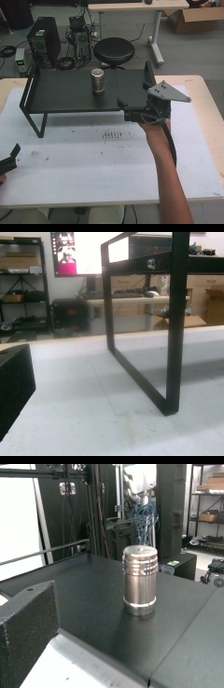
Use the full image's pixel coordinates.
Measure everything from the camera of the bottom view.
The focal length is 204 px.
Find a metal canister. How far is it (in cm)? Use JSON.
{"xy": [141, 580], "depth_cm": 23.2}
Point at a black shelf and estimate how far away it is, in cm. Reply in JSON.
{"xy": [94, 604], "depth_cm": 27.8}
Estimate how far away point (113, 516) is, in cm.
232.5
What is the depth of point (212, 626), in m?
0.233
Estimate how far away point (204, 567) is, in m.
2.429
